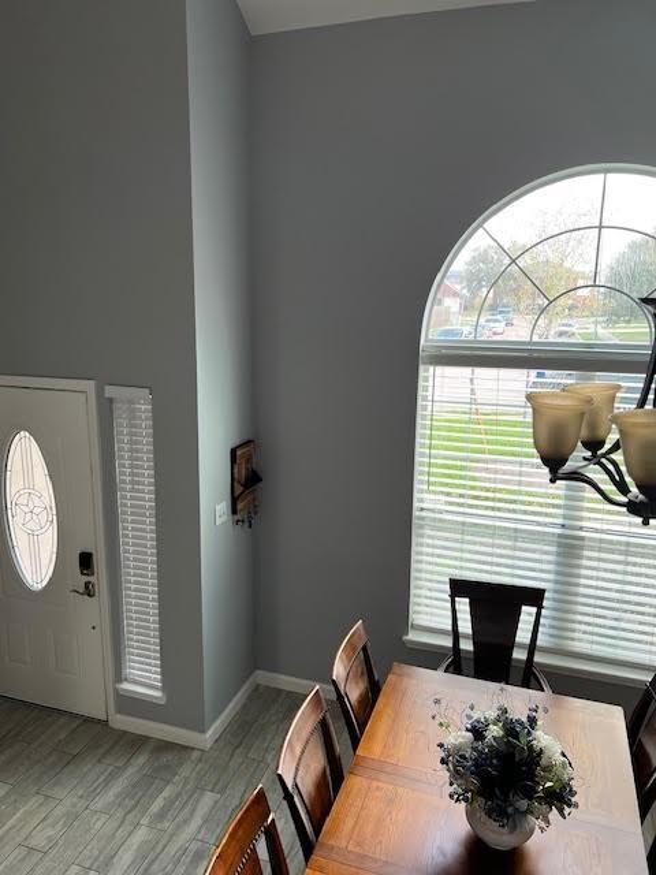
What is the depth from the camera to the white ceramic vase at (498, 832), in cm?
189.3
